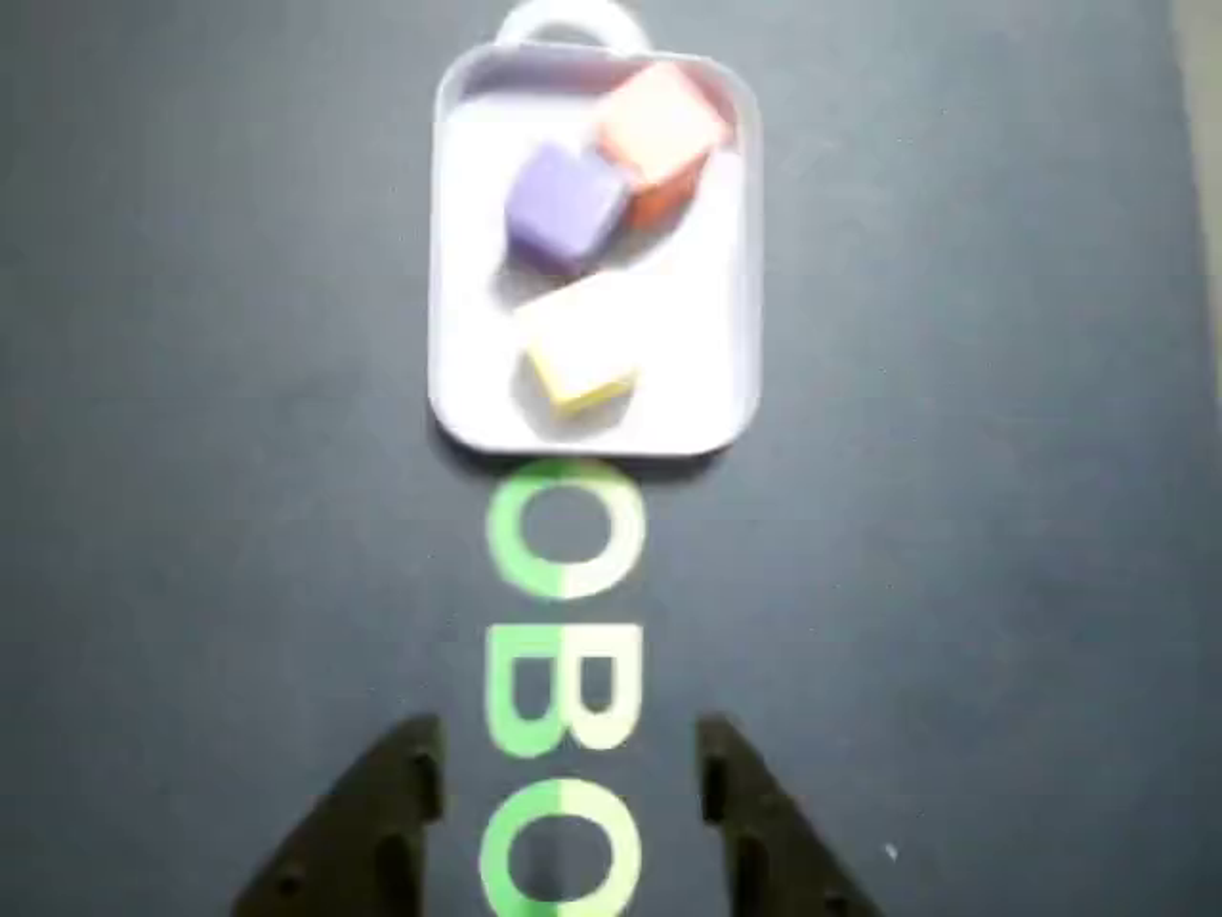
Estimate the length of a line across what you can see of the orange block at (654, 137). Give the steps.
True size ≈ 3.3 cm
Opposite edges: (617, 86), (694, 193)
Size in pixels = sqrt((694 - 617)^2 + (193 - 86)^2) = 132 px
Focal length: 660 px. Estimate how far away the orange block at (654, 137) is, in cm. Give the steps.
Distance = focal length * true size / size in pixels = 660 * 3.3 / 132 = 16.5 cm
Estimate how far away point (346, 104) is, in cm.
17.5
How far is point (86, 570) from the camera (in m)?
0.154
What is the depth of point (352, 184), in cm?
17.3
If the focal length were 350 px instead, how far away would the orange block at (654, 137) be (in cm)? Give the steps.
Distance = focal length * true size / size in pixels = 350 * 3.3 / 132 = 8.8 cm
